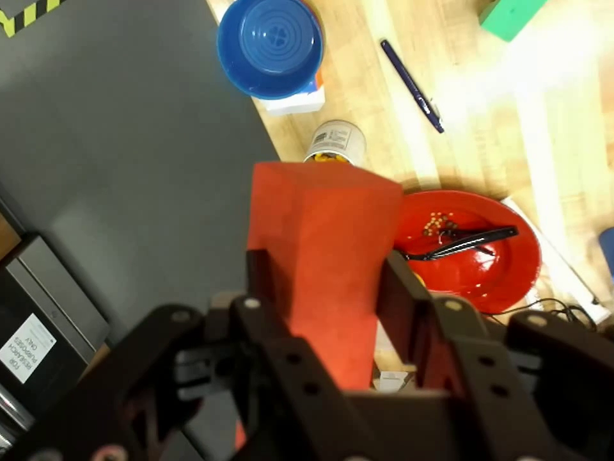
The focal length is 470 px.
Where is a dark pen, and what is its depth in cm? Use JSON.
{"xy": [412, 86], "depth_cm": 57.9}
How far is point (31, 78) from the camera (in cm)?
204.2
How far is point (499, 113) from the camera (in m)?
0.57
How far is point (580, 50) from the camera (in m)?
0.51
